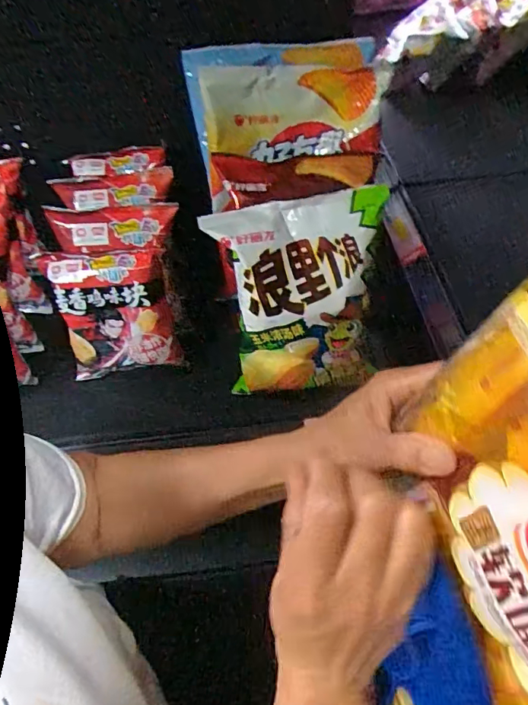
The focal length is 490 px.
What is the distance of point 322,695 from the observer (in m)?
0.264

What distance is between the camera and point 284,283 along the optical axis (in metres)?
0.471

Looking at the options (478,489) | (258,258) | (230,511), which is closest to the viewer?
(478,489)

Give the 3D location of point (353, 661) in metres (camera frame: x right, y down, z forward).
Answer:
(0.046, 0.160, 0.255)

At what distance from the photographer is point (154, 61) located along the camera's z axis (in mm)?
540

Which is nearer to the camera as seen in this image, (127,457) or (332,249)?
(127,457)

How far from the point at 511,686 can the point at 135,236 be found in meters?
0.493

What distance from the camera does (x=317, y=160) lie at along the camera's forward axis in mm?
496

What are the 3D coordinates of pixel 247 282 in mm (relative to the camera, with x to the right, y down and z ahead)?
(-15, -66, 458)

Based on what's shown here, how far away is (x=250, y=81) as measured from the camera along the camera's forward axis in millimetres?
522

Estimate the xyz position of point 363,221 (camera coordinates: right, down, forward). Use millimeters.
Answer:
(93, -122, 459)

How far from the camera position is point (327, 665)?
0.260 m

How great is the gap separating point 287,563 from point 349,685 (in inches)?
2.92

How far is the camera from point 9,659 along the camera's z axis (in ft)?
0.869

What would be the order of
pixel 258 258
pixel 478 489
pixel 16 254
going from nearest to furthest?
1. pixel 478 489
2. pixel 258 258
3. pixel 16 254

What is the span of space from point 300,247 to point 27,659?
0.374m

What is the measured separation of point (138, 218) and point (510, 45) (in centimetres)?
84.7

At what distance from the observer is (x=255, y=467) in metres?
0.375

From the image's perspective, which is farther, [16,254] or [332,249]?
[16,254]

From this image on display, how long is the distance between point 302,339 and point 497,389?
27.8cm

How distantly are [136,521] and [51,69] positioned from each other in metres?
0.500

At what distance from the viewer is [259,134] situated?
0.562 m
